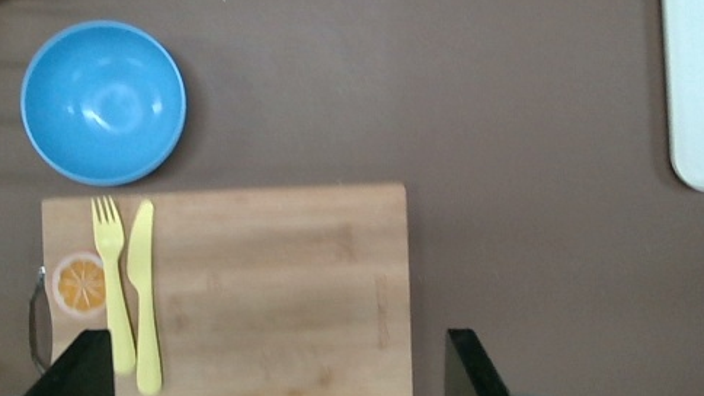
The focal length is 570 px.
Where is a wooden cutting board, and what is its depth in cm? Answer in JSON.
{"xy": [284, 315], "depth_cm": 51.0}
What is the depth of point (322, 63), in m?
0.531
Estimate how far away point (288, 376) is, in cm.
51.1
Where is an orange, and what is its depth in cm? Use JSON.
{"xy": [80, 274], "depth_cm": 49.9}
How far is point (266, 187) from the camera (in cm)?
52.6
